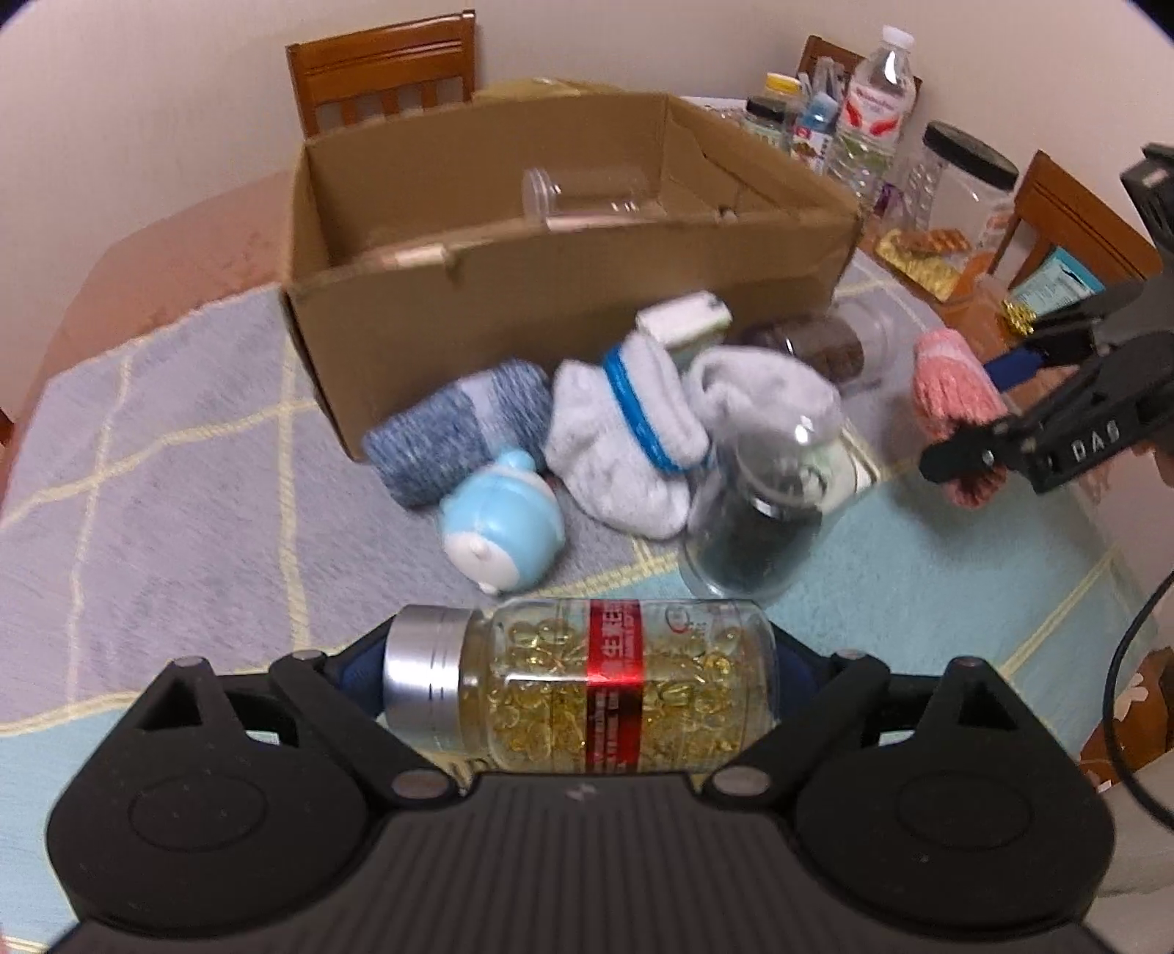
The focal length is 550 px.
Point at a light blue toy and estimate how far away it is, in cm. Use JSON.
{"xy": [503, 531], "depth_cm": 19.0}
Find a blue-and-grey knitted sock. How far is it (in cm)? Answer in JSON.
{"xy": [422, 452], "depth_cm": 20.6}
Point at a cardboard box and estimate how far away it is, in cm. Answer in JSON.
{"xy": [483, 289], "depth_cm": 19.9}
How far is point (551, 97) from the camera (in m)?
0.322
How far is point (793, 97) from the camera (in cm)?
55.1
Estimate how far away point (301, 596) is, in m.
0.214
